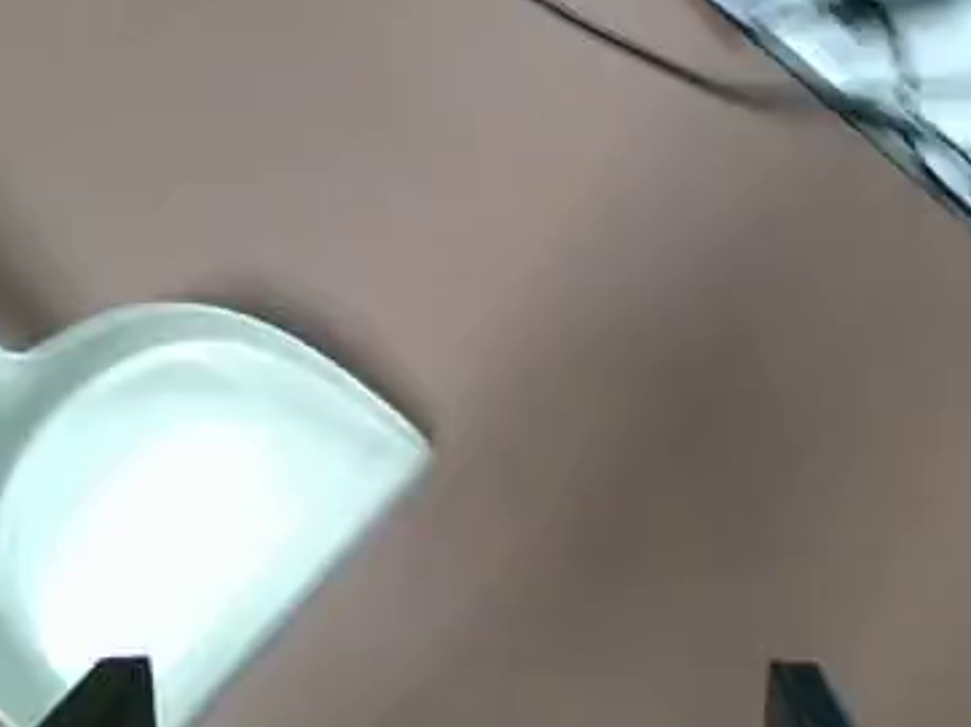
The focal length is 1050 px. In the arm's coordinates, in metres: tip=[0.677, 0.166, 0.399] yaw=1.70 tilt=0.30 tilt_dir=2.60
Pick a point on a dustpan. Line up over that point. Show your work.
Dustpan: at (146, 516)
Spot straight below the gripper: (376, 513)
Offset right in the picture ≈ -0.116 m
Offset up in the picture ≈ -0.001 m
Picture right, in the arm's axes = (cos(yaw), sin(yaw)) = (cos(1.70), sin(1.70)) = (-0.129, 0.992)
Picture up, in the arm's axes = (-sin(yaw), cos(yaw)) = (-0.992, -0.129)
Move = offset right × picture right + offset up × picture up = -0.116 × (-0.129, 0.992) + (-0.001) × (-0.992, -0.129) = (0.016, -0.115) m
New position = tip + move = (0.677, 0.166) + (0.016, -0.115) = (0.693, 0.051) m
Length of the move = √(0.016² + (-0.115)²) = 0.116 m
Already lined up (within 0.02 m)? 0.116 ≥ 0.02, so no
